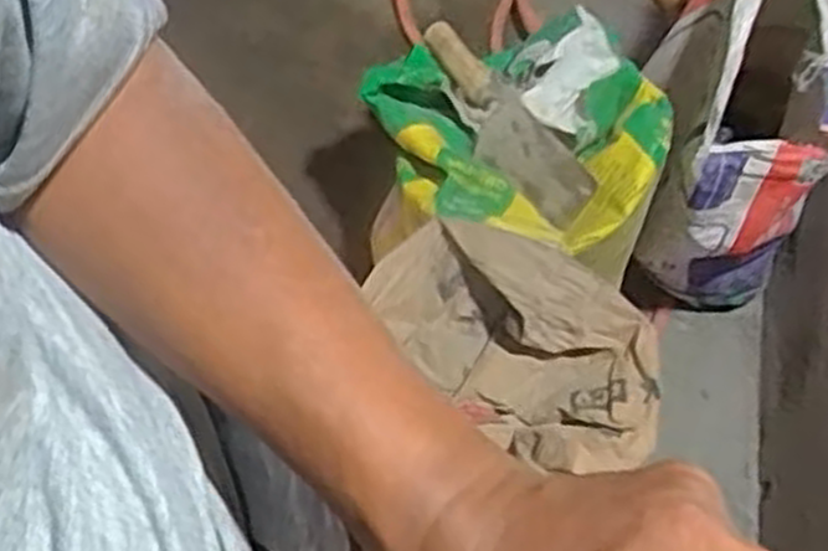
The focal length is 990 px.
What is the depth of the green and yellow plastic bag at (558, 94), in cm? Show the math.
Edges: (361, 100), (669, 102)
Physical size ≈ 32.9 cm
Size in the image = √((669 - 361)² + (102 - 100)²) = 308 px
Depth = focal length · physical size / size in the image = 990 · 32.9 / 308 = 105.8 cm
